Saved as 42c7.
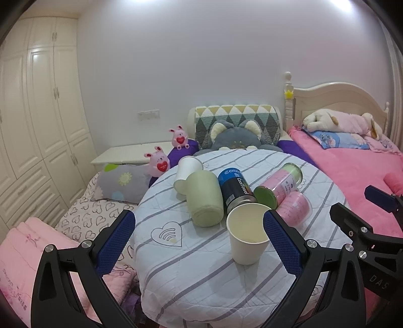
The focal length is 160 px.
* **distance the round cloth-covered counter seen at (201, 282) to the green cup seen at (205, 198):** 0.15 meters
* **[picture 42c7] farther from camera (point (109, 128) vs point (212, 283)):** point (109, 128)
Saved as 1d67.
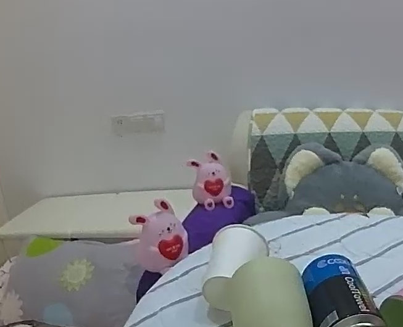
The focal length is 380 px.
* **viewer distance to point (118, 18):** 1.43 meters
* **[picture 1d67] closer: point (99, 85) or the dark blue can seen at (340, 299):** the dark blue can seen at (340, 299)
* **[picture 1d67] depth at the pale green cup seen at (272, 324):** 0.28 meters
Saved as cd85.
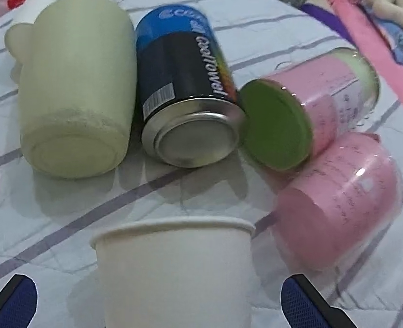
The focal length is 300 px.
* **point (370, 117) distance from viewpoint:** 0.28 meters
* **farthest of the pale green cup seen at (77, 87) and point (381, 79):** point (381, 79)
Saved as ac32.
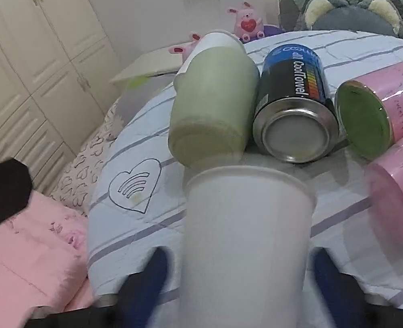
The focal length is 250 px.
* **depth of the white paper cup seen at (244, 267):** 0.09 meters
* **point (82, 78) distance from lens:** 1.64 meters
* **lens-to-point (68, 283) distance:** 0.46 meters
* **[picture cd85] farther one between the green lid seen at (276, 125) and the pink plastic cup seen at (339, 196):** the green lid
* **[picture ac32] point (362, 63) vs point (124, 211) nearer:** point (124, 211)
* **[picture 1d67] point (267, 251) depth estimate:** 0.44 meters
